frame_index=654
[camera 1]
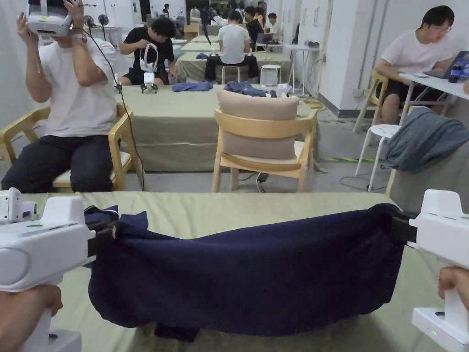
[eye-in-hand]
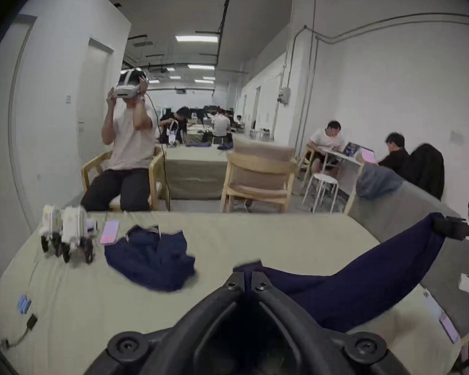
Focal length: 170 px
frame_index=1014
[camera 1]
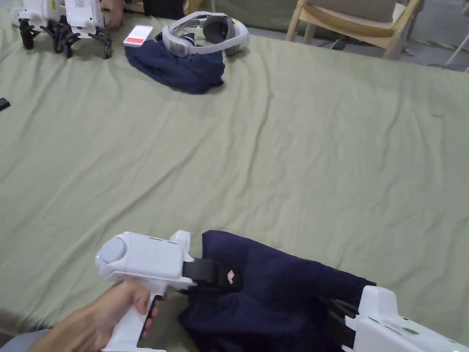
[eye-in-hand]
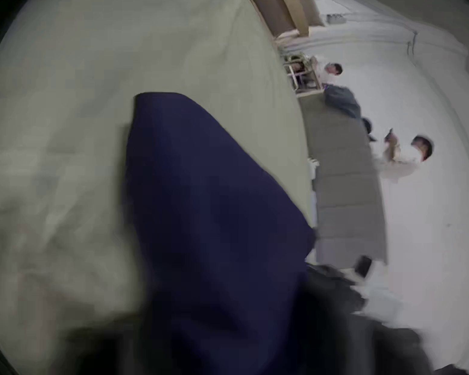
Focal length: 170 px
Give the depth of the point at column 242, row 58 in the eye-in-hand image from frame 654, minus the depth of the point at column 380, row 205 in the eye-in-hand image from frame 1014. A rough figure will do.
5.5 metres
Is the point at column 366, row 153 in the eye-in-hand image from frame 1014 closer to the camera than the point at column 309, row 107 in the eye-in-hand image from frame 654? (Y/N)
Y
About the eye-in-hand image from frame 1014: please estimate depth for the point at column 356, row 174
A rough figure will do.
0.8 metres
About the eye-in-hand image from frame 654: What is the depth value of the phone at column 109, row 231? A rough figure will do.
0.6 metres
